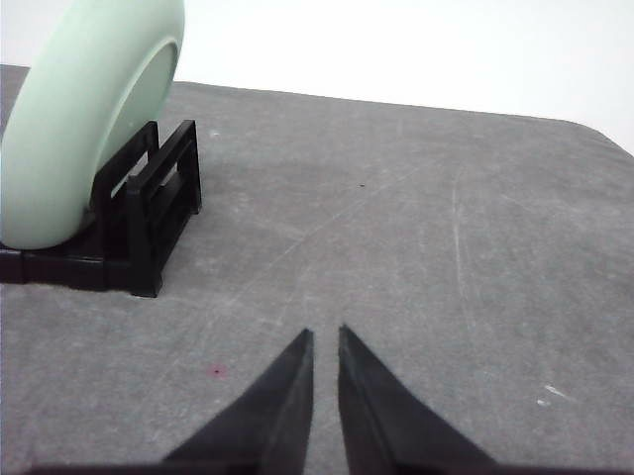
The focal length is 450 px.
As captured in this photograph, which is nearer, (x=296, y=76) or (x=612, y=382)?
(x=612, y=382)

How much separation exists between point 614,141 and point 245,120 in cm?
58.4

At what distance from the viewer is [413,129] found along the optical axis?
0.61m

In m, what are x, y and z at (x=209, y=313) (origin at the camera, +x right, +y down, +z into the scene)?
(-0.074, 0.049, 0.286)

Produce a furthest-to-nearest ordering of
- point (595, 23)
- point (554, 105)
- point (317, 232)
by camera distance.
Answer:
point (554, 105), point (595, 23), point (317, 232)

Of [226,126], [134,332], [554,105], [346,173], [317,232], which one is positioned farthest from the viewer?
[554,105]

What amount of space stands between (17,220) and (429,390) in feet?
0.77

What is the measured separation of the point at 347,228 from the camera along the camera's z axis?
0.39 m

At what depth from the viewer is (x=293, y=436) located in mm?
86

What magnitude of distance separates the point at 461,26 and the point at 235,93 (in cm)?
33.8

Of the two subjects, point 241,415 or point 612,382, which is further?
point 612,382

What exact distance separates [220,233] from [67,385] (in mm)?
159

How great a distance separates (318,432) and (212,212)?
0.22 metres

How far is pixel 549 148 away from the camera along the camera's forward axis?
23.69 inches

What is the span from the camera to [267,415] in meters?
0.08

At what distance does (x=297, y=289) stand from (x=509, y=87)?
54.6 centimetres

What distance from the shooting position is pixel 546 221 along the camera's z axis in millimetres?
431

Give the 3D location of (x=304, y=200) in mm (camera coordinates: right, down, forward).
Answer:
(-20, -34, 420)

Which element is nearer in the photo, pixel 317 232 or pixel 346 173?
pixel 317 232

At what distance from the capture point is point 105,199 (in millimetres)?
264

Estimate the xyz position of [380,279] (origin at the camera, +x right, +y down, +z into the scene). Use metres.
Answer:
(0.041, 0.032, 0.332)

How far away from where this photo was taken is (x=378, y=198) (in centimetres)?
43.7

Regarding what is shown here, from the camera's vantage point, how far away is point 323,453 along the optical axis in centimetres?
21.6
